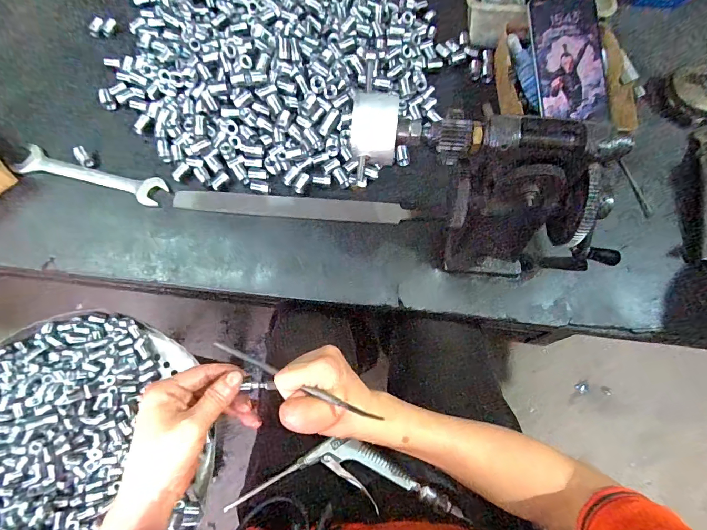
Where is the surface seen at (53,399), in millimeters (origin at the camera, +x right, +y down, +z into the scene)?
(-419, 192, 546)

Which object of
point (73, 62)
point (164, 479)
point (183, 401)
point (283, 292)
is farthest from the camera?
point (73, 62)

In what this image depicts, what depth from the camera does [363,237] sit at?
0.419 m

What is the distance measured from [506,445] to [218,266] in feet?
1.138

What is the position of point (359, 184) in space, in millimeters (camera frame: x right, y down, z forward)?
(8, -89, 441)

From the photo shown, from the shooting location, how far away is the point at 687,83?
46.1 centimetres

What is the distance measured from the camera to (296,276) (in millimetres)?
415

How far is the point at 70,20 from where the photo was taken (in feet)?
1.747

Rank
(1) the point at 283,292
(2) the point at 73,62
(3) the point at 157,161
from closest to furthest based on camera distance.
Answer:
(1) the point at 283,292 < (3) the point at 157,161 < (2) the point at 73,62

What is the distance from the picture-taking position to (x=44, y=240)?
1.430 ft

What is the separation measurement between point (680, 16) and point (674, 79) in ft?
0.321

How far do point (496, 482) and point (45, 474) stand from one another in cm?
59.1

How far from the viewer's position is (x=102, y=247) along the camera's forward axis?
42.5 cm

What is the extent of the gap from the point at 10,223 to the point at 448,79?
1.737 feet

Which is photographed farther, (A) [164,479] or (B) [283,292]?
(B) [283,292]

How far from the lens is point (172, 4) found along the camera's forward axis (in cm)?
52.5

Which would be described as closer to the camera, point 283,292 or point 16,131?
point 283,292

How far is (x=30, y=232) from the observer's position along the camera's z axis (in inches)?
17.25

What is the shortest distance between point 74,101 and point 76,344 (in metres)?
0.330

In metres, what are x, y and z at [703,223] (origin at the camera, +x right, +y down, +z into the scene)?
(0.397, -0.046, 0.418)

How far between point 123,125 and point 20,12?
9.23 inches

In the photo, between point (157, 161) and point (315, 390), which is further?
point (157, 161)

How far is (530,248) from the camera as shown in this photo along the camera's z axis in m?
0.403
